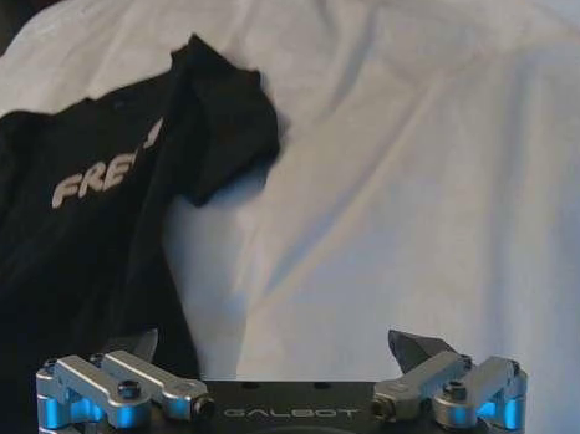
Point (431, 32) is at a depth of 0.54 m.
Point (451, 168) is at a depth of 0.36 m.
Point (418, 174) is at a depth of 0.37 m.
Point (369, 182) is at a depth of 0.38 m.
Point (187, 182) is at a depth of 0.47 m.
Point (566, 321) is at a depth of 0.26 m.
